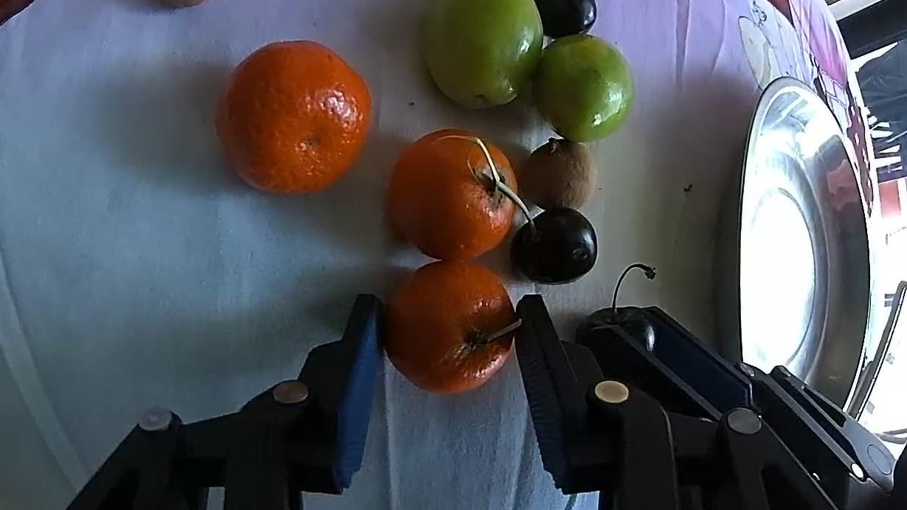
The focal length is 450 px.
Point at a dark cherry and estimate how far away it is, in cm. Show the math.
Position in the image: (556, 249)
Edge pixels: (511, 245), (596, 245)
Size in the image = 596 - 511 = 85 px
True size: about 2.8 cm
Depth = focal length * true size / size in the image = 450 * 2.8 / 85 = 14.8 cm
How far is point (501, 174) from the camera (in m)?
0.123
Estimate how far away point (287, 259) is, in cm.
12.0
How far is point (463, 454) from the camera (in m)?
0.127
